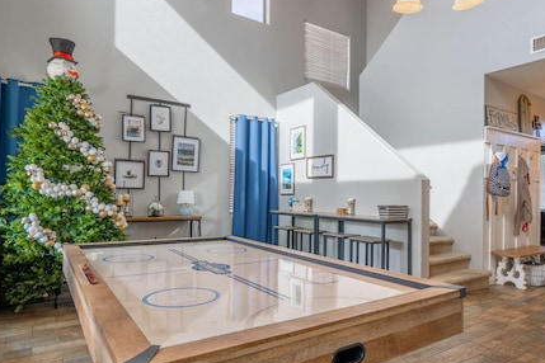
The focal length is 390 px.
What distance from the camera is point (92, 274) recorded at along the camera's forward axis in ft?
5.37

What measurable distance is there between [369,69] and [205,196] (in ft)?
11.9

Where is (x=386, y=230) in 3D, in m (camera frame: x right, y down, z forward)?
(1.28, 0.55, 4.28)

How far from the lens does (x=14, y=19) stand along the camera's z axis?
453 cm

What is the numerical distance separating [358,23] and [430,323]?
7.20 metres

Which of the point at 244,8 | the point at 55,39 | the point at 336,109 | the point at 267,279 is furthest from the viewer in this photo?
the point at 244,8

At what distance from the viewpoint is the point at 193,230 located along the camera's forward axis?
5478mm

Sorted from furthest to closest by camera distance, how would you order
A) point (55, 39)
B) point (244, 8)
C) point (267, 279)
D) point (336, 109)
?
point (244, 8), point (336, 109), point (55, 39), point (267, 279)

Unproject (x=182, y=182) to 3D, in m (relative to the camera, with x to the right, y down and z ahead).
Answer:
(-1.21, 0.01, 5.43)

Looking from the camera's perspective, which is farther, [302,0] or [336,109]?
[302,0]

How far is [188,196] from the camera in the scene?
5133 mm

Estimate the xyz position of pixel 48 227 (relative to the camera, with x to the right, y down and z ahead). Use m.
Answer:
(-2.06, 0.43, 3.78)

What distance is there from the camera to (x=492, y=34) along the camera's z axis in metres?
4.80

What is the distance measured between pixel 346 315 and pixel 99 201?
3.48m

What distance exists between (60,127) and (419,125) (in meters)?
4.56

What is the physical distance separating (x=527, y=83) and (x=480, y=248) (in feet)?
7.90

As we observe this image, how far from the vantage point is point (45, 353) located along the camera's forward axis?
113 inches

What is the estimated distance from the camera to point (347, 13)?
7304 mm

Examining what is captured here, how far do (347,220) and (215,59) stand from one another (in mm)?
3067

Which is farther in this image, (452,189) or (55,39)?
(452,189)

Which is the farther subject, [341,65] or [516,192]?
[341,65]

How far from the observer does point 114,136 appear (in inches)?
197

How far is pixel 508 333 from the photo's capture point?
3.14 m
